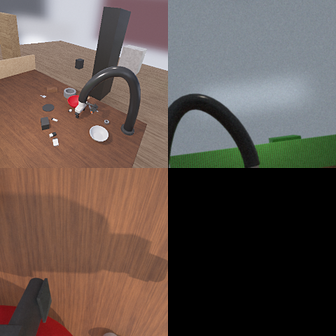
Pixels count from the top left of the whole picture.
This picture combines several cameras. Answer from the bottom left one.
Input: How far from the surface at (97, 312) is the surface at (68, 290)?
Output: 3.8 cm.
Input: whats closer to the camera the surface at (124, 228) or the surface at (68, 290)
Output: The surface at (124, 228).
Input: Tell me how far into the scene the surface at (115, 244) sits, measured from the camera.
Output: 11.6 cm.
Input: Report the point-to-point distance between the surface at (166, 282) and the surface at (115, 244).
Output: 5.4 cm.
Input: Depth estimate for the surface at (97, 312), please.
Output: 15.9 cm.
